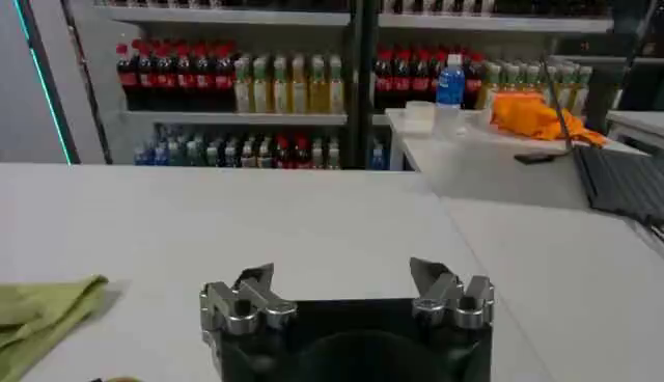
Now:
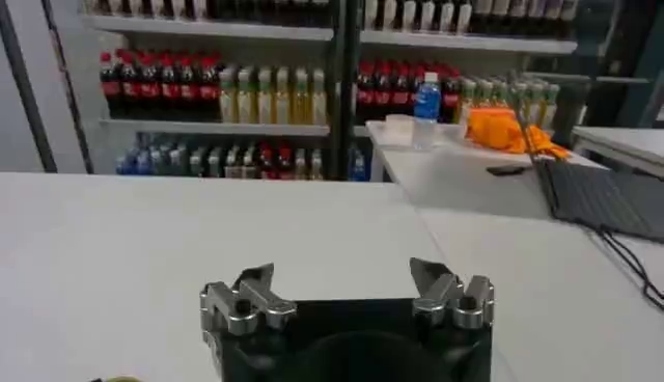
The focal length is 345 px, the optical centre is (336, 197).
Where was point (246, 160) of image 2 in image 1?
[262, 150]
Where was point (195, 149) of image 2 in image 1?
[212, 141]
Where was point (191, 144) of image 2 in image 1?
[208, 135]
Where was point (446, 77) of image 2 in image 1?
[469, 61]
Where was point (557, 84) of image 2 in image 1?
[589, 67]
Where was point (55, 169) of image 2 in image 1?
[78, 161]
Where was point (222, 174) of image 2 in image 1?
[238, 165]
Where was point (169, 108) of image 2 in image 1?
[186, 99]
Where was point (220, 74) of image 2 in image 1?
[235, 63]
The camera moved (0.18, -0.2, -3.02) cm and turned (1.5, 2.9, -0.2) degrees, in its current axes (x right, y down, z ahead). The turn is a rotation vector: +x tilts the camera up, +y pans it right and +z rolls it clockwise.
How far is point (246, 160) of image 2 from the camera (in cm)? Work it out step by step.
In image 1: (262, 150)
Lens distortion: small
Corrected for the turn = (262, 150) rotated by (-1.5, -2.9, 0.2) degrees = (244, 158)
Parallax in x = 244 - 246 = -2 px, too small to triangulate
Estimated depth ≈ 143.7 cm
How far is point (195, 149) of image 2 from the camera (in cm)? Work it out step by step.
In image 1: (212, 141)
Lens distortion: small
Corrected for the turn = (212, 141) rotated by (-1.5, -2.9, 0.2) degrees = (193, 149)
Parallax in x = 193 - 195 = -2 px, too small to triangulate
Estimated depth ≈ 152.9 cm
